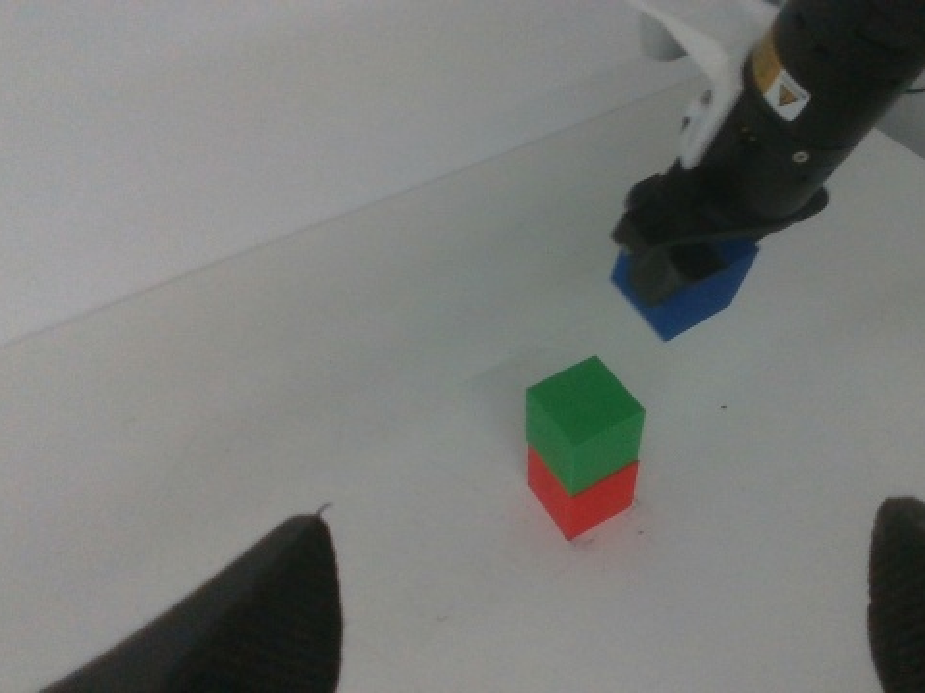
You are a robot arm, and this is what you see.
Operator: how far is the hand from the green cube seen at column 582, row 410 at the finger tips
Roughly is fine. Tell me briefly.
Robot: Estimated at 37 cm.
